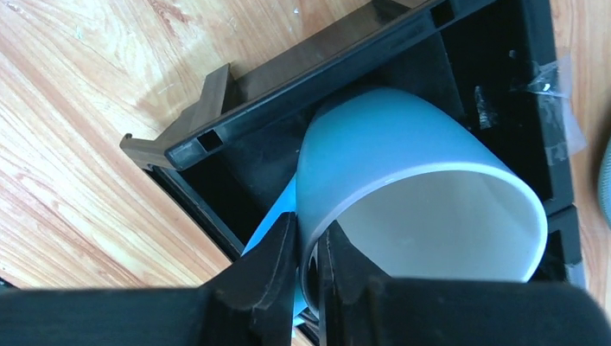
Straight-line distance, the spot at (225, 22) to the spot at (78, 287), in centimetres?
21.4 cm.
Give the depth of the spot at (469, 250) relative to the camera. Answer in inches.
5.9 in.
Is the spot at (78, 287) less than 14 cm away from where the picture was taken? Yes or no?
No.
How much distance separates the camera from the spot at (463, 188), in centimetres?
15.5 cm.
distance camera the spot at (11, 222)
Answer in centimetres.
22.9 cm.
